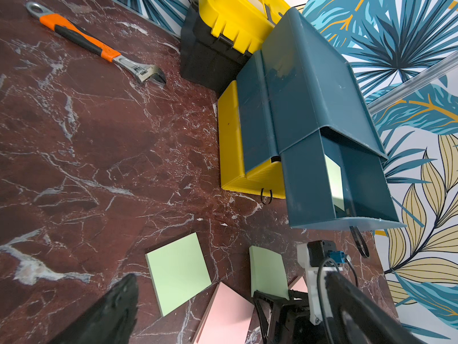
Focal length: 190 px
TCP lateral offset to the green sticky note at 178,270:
7.8 centimetres left
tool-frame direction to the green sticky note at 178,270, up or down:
down
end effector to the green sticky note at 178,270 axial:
12.6 centimetres
